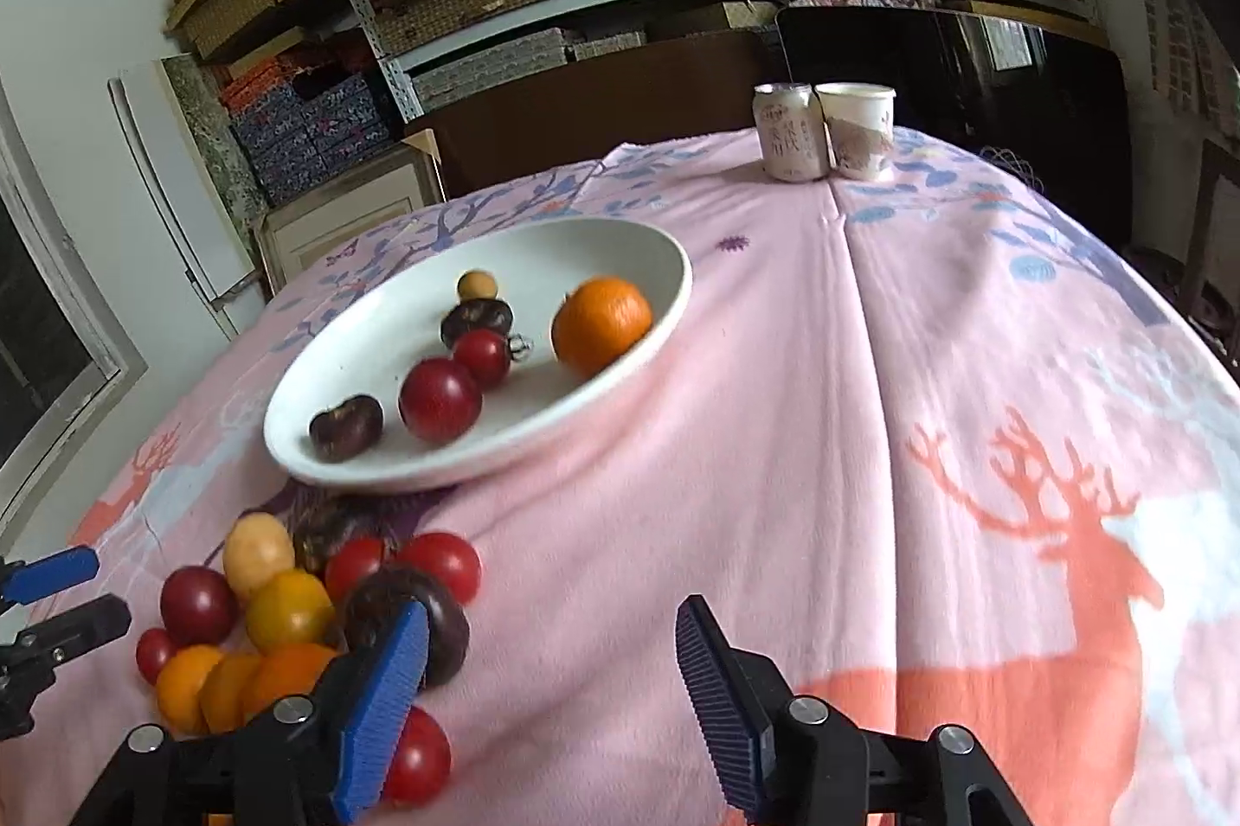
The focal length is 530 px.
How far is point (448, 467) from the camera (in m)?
0.195
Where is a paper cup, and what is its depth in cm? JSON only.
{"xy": [855, 106], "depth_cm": 31.2}
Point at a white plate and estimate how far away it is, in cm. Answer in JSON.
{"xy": [375, 341], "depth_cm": 35.8}
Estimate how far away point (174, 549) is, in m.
0.285
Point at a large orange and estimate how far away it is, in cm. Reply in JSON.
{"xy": [605, 313], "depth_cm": 21.4}
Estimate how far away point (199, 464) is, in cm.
35.6
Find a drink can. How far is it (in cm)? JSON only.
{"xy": [788, 114], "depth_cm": 34.9}
